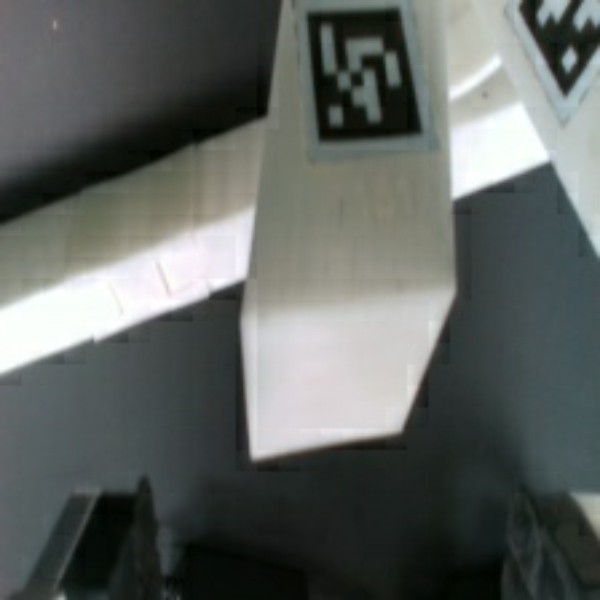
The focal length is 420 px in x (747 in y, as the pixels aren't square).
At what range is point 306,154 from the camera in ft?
0.262

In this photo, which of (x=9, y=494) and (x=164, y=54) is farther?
(x=9, y=494)

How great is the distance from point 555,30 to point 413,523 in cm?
31.8

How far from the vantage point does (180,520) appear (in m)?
0.329

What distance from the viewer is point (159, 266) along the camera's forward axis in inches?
6.61

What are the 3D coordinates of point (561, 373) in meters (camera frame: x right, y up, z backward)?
(0.182, -0.031, -0.302)

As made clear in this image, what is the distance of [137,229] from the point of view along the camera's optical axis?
16.9cm

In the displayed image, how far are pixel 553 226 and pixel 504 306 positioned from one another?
39 mm

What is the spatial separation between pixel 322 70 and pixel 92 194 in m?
0.136

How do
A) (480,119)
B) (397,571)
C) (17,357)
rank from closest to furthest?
(480,119)
(17,357)
(397,571)

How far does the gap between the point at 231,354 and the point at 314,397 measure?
0.168 meters

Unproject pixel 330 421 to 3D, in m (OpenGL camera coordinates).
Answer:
(0.006, -0.016, -0.094)

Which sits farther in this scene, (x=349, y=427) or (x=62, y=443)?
(x=62, y=443)

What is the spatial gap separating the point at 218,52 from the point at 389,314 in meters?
0.118

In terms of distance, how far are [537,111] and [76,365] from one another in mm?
230

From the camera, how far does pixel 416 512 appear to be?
0.375 m

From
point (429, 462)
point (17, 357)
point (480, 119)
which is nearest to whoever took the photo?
point (480, 119)

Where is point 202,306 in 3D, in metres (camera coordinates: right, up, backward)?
(-0.055, -0.004, -0.228)

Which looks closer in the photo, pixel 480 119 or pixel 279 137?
pixel 279 137

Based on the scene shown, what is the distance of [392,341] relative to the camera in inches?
3.08

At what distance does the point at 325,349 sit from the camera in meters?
0.077

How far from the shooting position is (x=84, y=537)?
0.234 feet

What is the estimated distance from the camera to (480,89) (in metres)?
0.161
